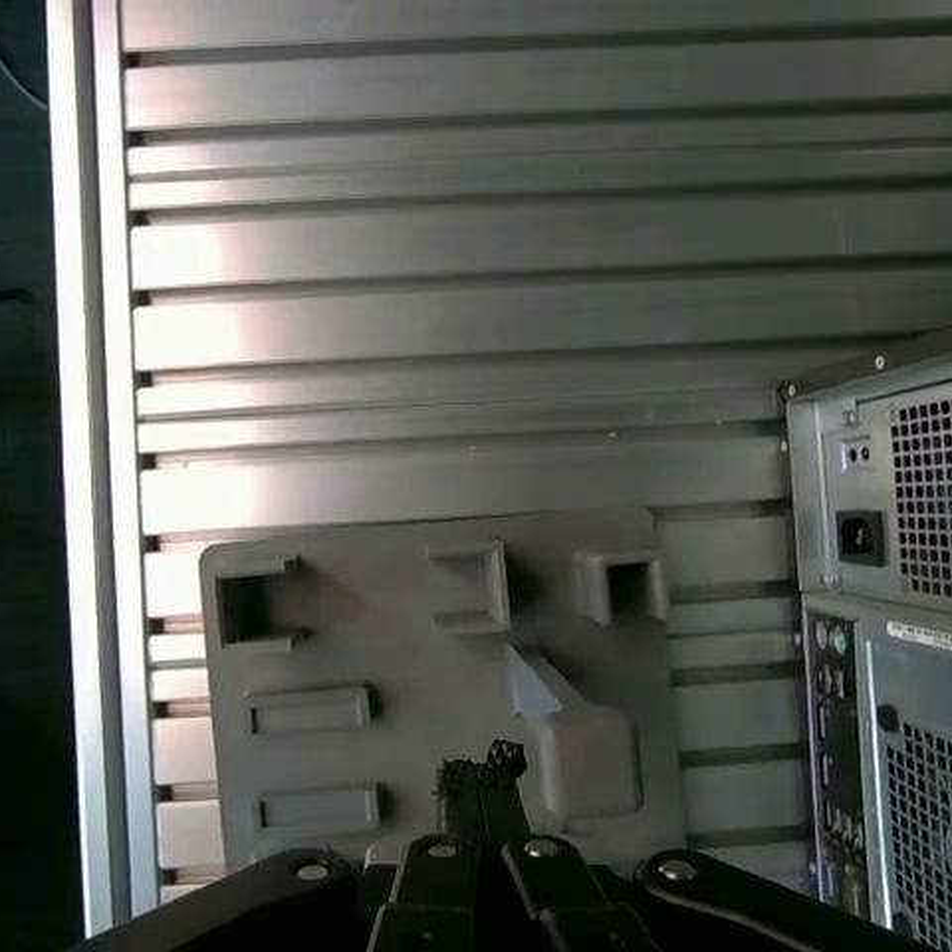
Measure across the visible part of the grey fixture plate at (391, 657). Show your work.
Actual span ≈ 21.8 cm
Edge pixels: (211, 714), (670, 684)
Span in the image = √((670 - 211)² + (714 - 684)²) = 460 px
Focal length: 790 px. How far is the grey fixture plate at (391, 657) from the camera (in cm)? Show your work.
Distance = focal length · actual span / span in the image = 790 · 21.8 / 460 = 37.4 cm
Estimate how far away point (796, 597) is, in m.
0.381
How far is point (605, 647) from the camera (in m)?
0.373
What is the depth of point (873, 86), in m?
0.387
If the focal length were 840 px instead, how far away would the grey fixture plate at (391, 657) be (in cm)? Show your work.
Distance = focal length · actual span / span in the image = 840 · 21.8 / 460 = 39.8 cm
